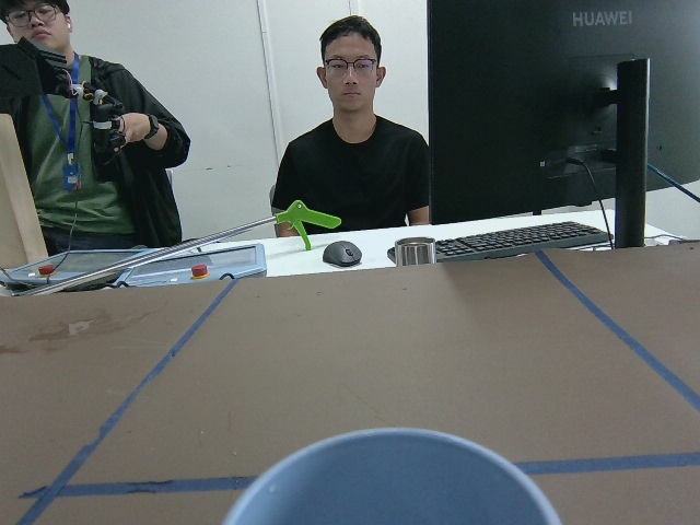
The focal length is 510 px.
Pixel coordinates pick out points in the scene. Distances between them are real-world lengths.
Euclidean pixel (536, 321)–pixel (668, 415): 16.2 cm
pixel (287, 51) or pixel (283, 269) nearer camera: pixel (283, 269)
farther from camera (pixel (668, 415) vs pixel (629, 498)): pixel (668, 415)
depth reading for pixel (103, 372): 45.2 cm
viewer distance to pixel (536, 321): 46.9 cm
